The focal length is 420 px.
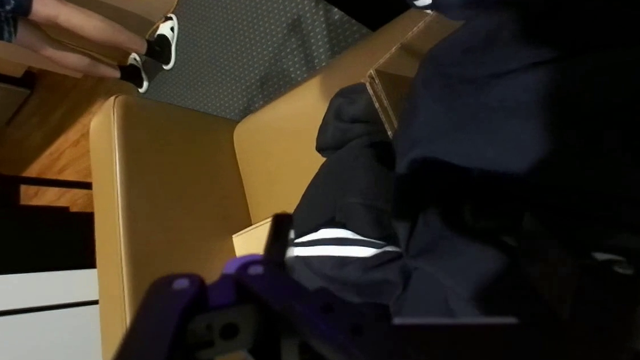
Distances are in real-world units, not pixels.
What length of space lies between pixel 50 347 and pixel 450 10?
185.4 centimetres

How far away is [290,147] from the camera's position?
0.77 metres

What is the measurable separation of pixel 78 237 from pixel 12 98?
2205mm

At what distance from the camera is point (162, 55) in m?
2.05

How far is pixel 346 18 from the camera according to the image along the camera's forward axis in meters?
1.33

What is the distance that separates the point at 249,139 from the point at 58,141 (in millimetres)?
2574

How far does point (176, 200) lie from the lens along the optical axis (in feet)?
2.50

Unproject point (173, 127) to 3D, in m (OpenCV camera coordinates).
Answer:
(-0.280, -0.100, 0.811)

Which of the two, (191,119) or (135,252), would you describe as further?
(191,119)

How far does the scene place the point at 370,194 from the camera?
439 millimetres

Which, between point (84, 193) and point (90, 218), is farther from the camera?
point (84, 193)

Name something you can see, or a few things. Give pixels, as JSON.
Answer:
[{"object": "cloth", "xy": [478, 109]}]

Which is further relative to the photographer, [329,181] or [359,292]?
[329,181]

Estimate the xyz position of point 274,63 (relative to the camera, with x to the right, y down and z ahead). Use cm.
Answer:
(-16.4, -41.9, 153.0)

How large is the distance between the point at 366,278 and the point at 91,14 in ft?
6.49

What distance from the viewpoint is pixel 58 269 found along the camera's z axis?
1.70 metres

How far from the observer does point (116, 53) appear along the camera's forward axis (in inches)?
86.35

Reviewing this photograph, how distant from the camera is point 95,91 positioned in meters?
2.55
